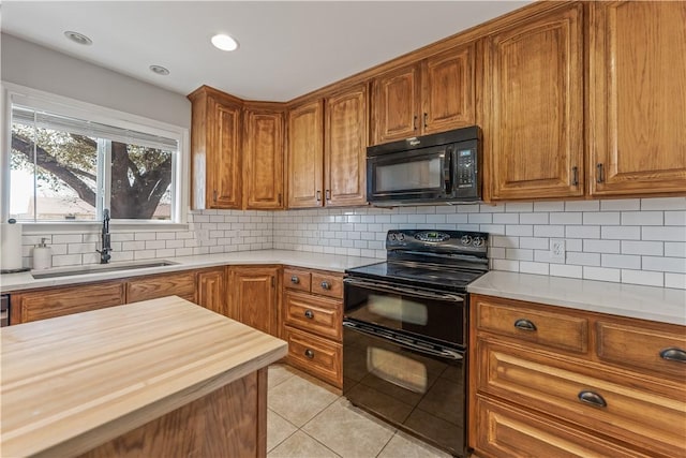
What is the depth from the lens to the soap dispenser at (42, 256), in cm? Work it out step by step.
Edge pixels: (41, 237), (42, 269)
Physical span across the line of sight ≈ 21.1 cm
Apparent span = √((42 - 41)² + (269 - 237)²) = 32 px
Focal length ≈ 290 px
Depth = focal length · physical span / apparent span = 290 · 21.1 / 32 = 191.2 cm
